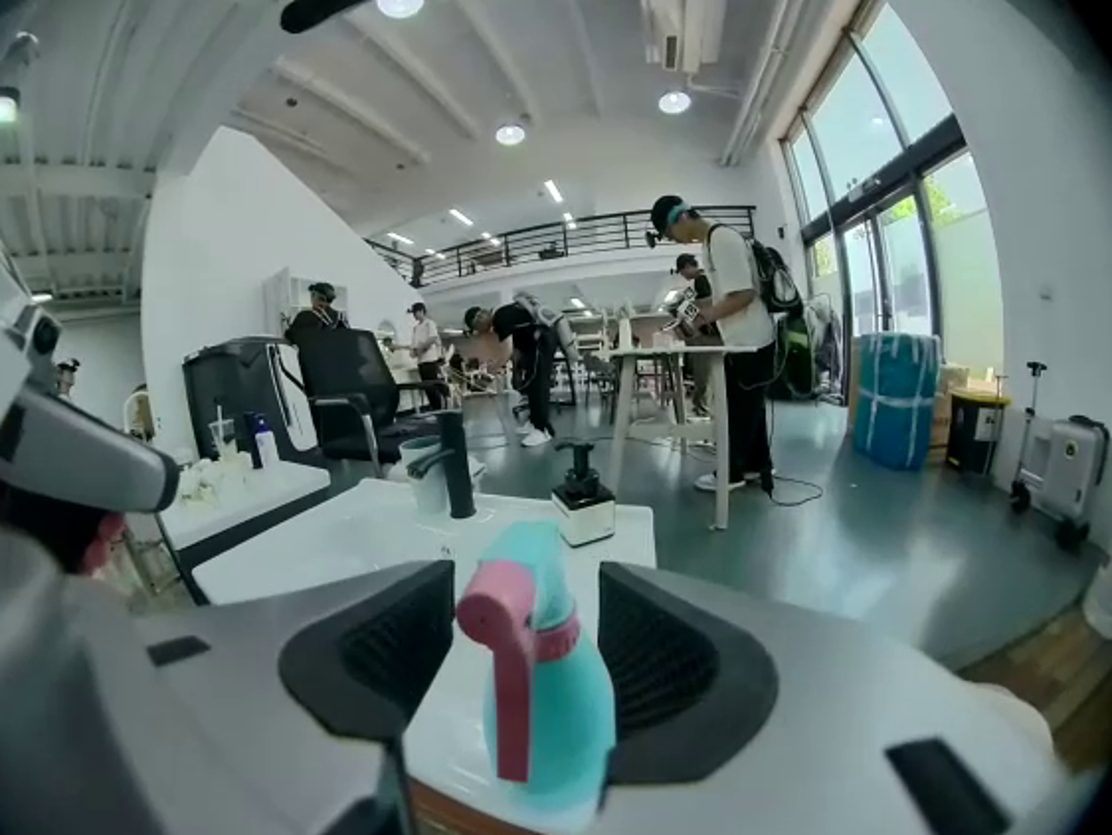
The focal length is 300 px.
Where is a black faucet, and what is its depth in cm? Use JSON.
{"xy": [452, 452], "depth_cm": 45.0}
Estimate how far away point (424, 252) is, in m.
6.056
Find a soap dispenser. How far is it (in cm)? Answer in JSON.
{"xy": [588, 505], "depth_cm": 37.1}
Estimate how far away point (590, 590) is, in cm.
30.3
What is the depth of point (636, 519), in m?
0.420
